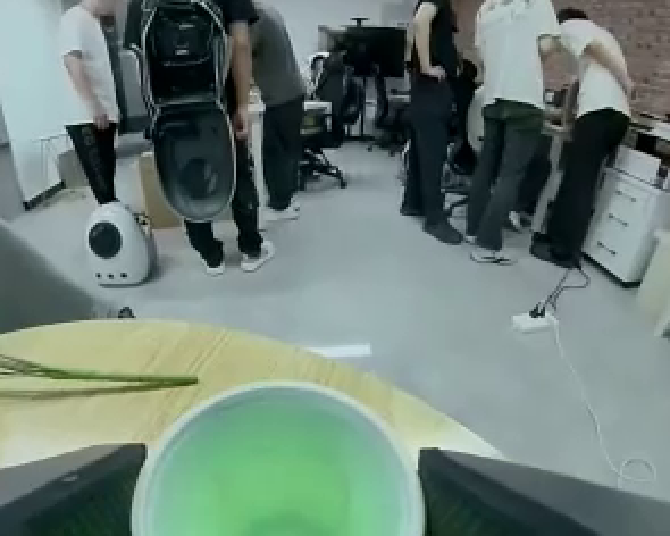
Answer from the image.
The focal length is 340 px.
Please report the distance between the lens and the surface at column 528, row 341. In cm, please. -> Close to 141 cm.
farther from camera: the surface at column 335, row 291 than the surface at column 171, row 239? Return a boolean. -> false
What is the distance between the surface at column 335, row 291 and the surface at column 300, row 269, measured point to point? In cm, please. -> Best guess: 27 cm.
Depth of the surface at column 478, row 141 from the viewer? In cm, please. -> I'd estimate 236 cm.
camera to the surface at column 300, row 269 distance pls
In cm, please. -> The surface at column 300, row 269 sits about 182 cm away.
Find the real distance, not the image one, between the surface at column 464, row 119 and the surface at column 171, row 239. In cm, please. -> Straight line: 228 cm.
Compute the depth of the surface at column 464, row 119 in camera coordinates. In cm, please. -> About 247 cm from the camera.
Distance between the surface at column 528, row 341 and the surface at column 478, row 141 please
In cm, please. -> 155 cm
